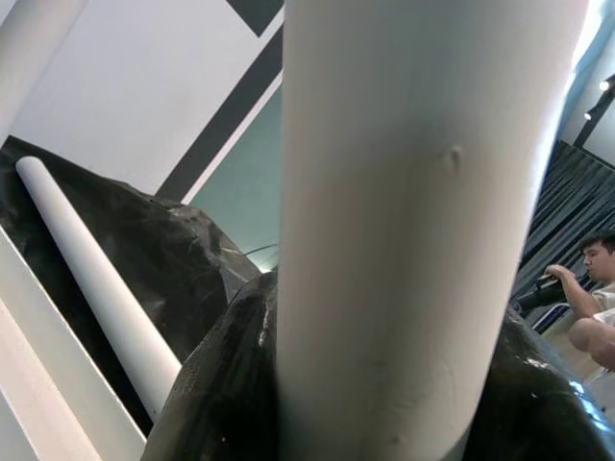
Please report how much more distance separates the camera from the spot at pixel [161, 346] than from the spot at pixel [393, 147]. Report lengths in inches. Round it. Digits only.
9
I'm trying to figure out if the spot at pixel [89, 318] or the spot at pixel [388, 135] is closer to the camera. Which?
spot at pixel [388, 135]
Find a leg. Give the pixel, then the depth in inches.
[412, 221], 2 inches
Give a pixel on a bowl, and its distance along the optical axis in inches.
not in this picture
